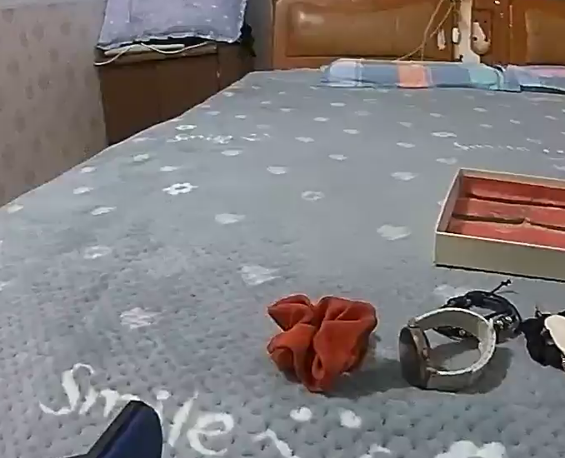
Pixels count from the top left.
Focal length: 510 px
What's the distance between the surface at [497, 306] and the surface at [217, 384], in cm? Just the number.
Answer:
24.3
Of the surface at [199, 91] and the surface at [340, 368], which is a longer way from the camera?
Answer:
surface at [199, 91]
So how far is the surface at [337, 7] from the surface at [40, 236], in cm? Just the number.
Answer:
181.3
I need to know: is the surface at [497, 306] nearer the camera than the surface at [217, 384] is? Write 1 for yes and 0 for no.
Answer:
0
Is the distance from the camera to the surface at [40, 236] smaller than the distance from the camera to the surface at [337, 7]? Write 1 for yes and 0 for no.
Answer:
1
Where along the depth axis is the surface at [541, 382], counting from the camera, in cm? Just the number.
Answer:
32.0
Tell me the distance between the surface at [541, 382] and the surface at [199, 91]. Measure in cm. Just the number.
Answer:
193.4
